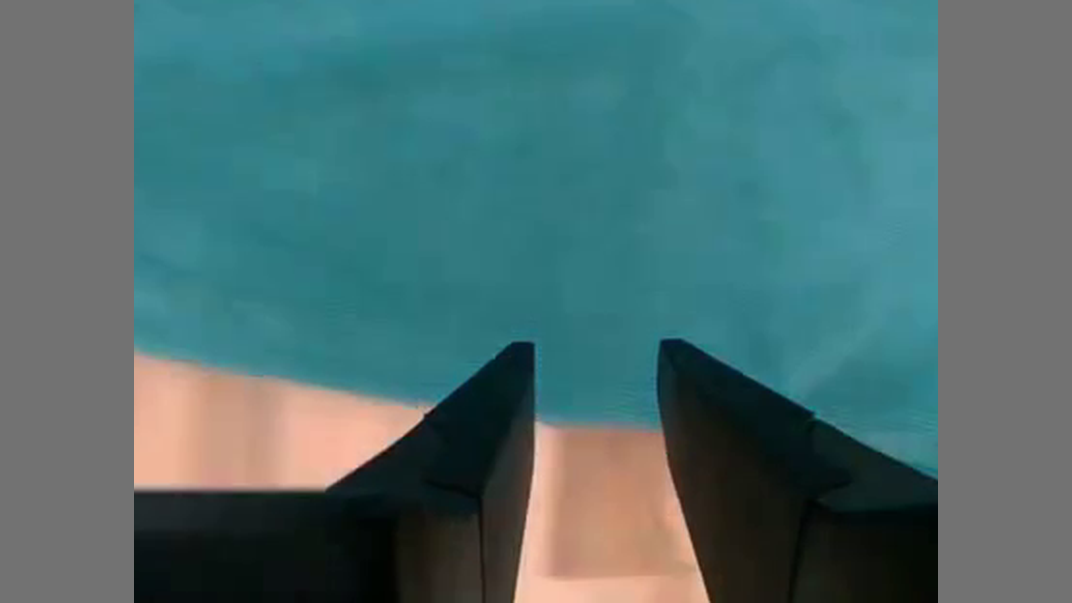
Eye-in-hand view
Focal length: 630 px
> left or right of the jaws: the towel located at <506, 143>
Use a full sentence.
To reach the towel located at <506, 143>, the hand has to go left.
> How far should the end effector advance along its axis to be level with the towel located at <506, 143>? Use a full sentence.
The approach depth from the fingertips to the towel located at <506, 143> is about 67 mm.
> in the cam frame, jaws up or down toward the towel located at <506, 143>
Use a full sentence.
Seen from the hand camera, aiming at the towel located at <506, 143> calls for a shift up.
